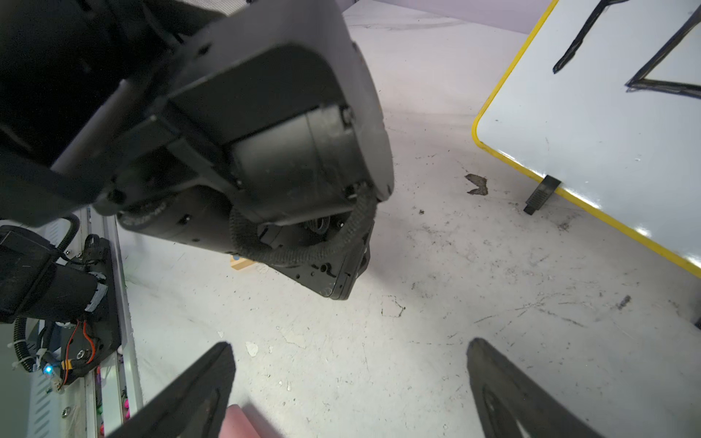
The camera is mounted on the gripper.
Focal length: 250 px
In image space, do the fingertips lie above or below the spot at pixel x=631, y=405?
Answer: Above.
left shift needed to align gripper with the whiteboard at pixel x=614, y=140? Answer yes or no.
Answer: No.
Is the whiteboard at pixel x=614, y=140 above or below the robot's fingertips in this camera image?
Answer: Above.
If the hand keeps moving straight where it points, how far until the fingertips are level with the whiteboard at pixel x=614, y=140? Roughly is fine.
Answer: 16 cm.
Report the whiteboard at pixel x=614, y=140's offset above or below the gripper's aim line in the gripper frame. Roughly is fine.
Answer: 5 cm up.
